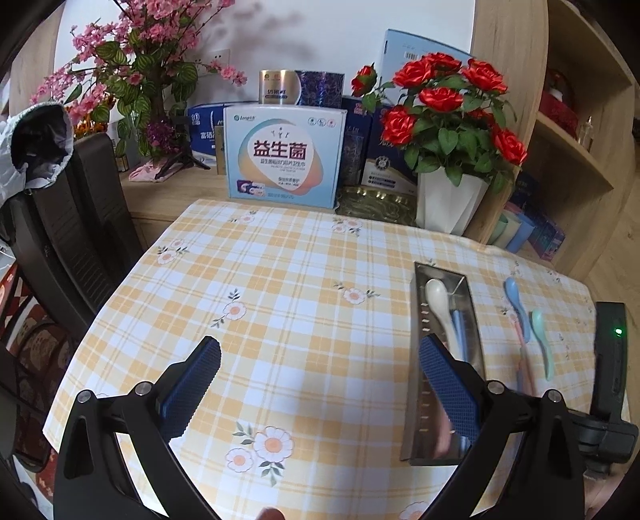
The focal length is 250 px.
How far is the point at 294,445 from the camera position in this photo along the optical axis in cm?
19.6

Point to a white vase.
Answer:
[448, 204]

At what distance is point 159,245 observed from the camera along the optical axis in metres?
0.393

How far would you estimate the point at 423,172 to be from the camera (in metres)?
0.401

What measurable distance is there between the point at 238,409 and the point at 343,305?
0.634ft

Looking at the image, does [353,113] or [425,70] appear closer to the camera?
[425,70]

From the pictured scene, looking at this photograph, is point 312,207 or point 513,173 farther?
point 312,207

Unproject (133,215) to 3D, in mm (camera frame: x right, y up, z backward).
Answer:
(-519, 144, -538)

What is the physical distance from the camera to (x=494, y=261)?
1.475 ft

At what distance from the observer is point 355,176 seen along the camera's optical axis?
2.147 feet

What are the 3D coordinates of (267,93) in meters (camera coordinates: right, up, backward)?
(-0.130, 0.436, -0.503)

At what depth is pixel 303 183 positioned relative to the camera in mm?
553

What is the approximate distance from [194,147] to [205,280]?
0.616 metres

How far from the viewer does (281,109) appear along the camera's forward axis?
0.440 m

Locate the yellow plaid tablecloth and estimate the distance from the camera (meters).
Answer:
(280, 300), 0.332 meters

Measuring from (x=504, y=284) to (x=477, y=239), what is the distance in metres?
0.129

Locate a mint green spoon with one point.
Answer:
(542, 340)

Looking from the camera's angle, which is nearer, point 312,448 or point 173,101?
point 312,448

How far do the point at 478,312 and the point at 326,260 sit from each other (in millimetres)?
276

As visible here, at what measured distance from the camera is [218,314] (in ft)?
0.994

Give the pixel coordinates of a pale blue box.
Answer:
(284,156)

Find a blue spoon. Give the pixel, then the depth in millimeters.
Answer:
(516, 300), 360 millimeters
